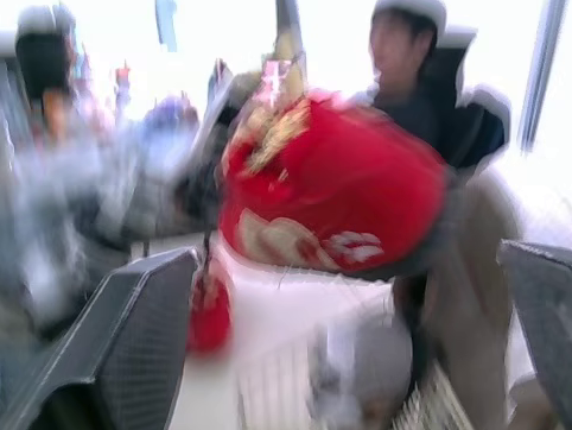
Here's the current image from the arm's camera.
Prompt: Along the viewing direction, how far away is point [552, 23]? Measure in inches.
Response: roughly 41.8 in

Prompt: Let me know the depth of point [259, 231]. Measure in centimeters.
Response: roughly 19.4 cm

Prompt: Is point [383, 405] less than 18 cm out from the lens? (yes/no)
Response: no

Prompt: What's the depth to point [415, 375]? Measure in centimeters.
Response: roughly 28.3 cm

